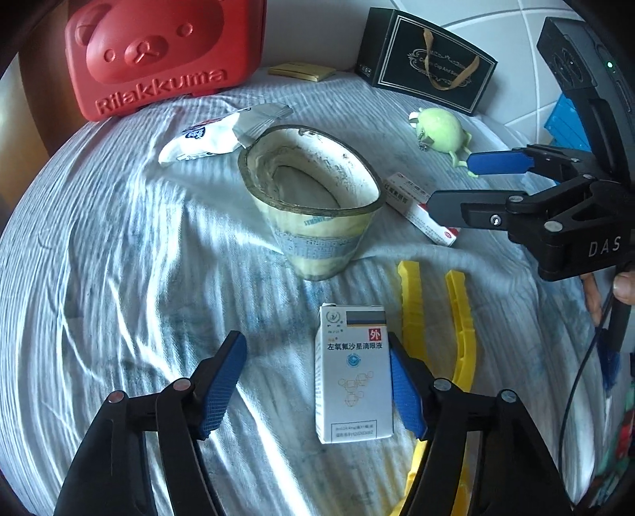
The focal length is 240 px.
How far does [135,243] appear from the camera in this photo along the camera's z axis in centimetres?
14.1

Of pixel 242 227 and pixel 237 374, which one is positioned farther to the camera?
pixel 242 227

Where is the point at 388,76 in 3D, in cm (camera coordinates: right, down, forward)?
(14.4, -37.2, 34.1)

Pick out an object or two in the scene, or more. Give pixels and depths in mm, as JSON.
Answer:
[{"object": "worn oval pot", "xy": [314, 199], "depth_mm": 177}, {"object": "white eye-drop box", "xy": [353, 375], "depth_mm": 95}]

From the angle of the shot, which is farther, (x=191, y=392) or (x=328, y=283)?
(x=328, y=283)

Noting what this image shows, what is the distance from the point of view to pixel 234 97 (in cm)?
26.8

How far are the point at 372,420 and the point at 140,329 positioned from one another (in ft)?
0.43

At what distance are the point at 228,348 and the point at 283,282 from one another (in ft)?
0.18

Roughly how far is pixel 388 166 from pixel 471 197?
14.5cm

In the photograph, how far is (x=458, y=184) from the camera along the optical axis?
0.23m

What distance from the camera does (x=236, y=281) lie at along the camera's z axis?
5.42 inches

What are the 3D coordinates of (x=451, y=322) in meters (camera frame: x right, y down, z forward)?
(0.093, 0.034, 0.142)

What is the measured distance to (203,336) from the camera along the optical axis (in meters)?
0.12

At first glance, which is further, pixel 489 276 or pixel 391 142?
pixel 391 142

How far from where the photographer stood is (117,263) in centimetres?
13.1

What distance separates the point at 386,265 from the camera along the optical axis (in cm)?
15.7

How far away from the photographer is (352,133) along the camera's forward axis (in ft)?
0.79

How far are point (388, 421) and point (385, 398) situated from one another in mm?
11
